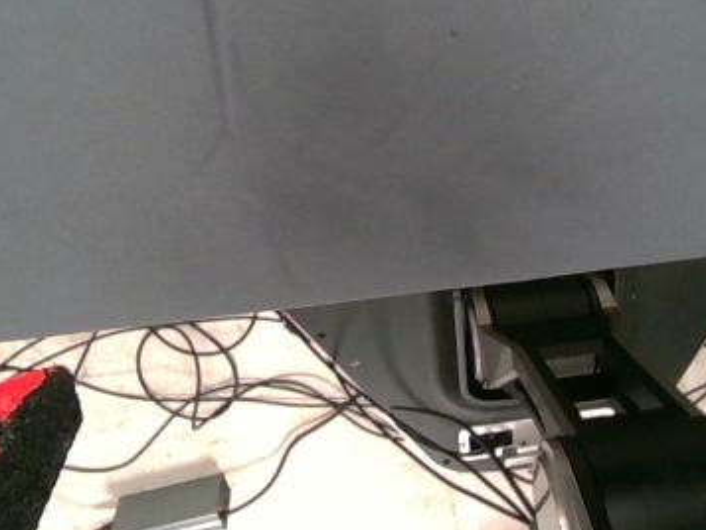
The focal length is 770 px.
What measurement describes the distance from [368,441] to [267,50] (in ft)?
4.33

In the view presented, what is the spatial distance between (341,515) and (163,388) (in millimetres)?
454

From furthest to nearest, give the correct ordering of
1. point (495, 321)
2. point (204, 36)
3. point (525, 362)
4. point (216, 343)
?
point (216, 343) → point (495, 321) → point (525, 362) → point (204, 36)

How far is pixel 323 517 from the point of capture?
5.147ft

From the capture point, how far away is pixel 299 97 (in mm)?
231

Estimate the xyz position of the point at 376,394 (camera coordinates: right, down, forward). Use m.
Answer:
(0.032, 0.167, 1.010)

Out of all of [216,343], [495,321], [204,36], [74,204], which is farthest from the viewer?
[216,343]

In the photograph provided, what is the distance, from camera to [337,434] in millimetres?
1469

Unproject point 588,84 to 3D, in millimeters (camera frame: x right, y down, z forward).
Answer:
(73, -56, 233)

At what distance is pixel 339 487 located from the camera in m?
1.53

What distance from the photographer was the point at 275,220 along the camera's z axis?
251 mm

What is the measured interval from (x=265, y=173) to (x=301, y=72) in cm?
3.4

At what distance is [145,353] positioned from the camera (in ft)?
4.47

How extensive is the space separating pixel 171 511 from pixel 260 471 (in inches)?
6.99

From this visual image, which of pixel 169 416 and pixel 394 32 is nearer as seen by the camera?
pixel 394 32

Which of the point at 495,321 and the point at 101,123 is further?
the point at 495,321

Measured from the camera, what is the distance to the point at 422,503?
1.57 meters

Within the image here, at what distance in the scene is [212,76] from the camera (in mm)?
227

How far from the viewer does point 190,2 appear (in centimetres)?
21.6

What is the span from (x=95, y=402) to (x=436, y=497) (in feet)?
2.24

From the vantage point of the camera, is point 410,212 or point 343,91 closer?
point 343,91

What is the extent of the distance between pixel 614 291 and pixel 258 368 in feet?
2.24

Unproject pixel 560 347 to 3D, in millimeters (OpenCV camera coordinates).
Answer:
(229, 90, 845)
